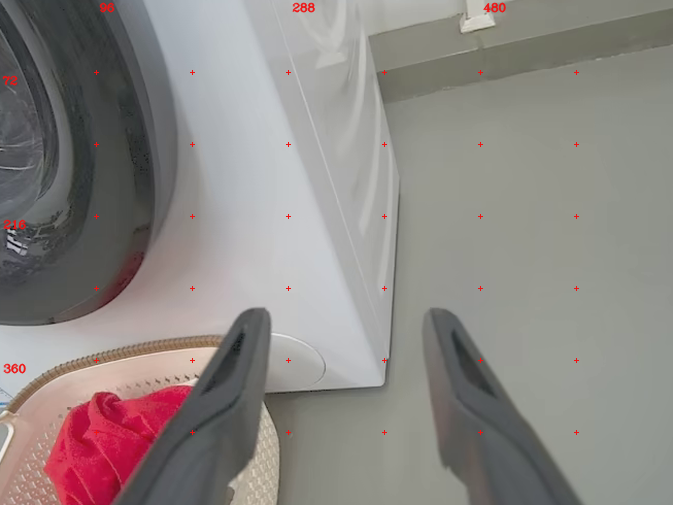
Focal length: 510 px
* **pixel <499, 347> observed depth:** 58.2 cm.
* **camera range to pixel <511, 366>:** 55.9 cm.
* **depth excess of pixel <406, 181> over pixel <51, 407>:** 35.3 cm.
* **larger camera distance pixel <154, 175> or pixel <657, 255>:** Pixel <657, 255>.
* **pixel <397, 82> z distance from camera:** 114.6 cm.
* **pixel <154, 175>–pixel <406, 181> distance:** 60.8 cm.
